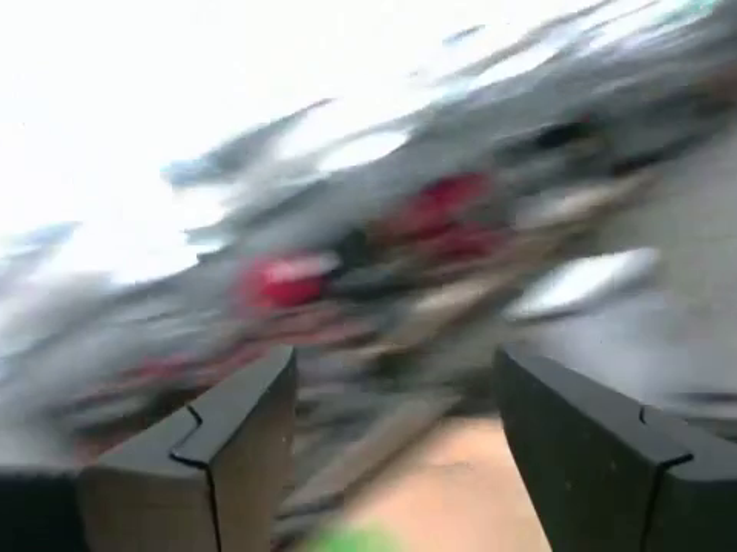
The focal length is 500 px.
[INFO] depth reading for the spot at (x=433, y=304): 2.49 m
[INFO] dist the spot at (x=6, y=269) to the spot at (x=373, y=407): 2.01 m
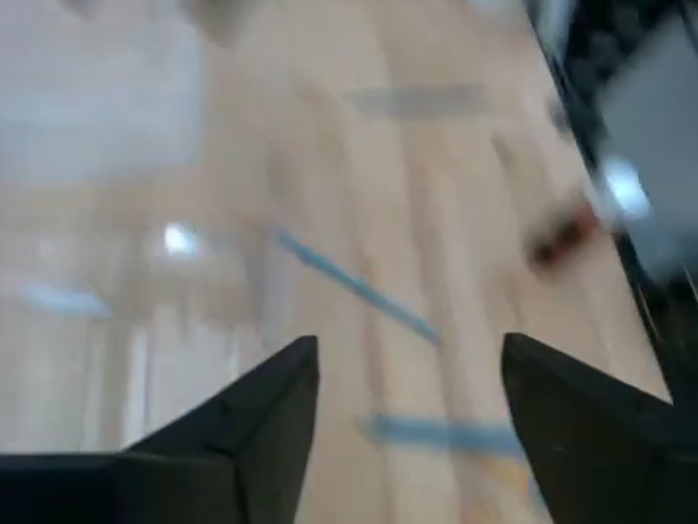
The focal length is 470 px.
[INFO] depth reading for the spot at (x=172, y=444): 0.06 m
[INFO] dist the spot at (x=562, y=268) to the spot at (x=420, y=79): 0.22 m
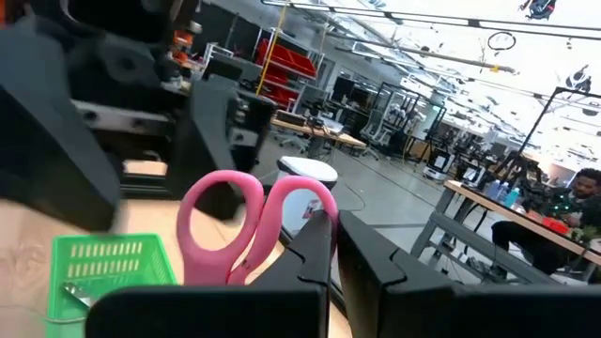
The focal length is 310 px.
[INFO] depth reading for the spot at (x=366, y=49): 5.42 m
[INFO] dist the spot at (x=366, y=49) to the spot at (x=498, y=80): 2.17 m
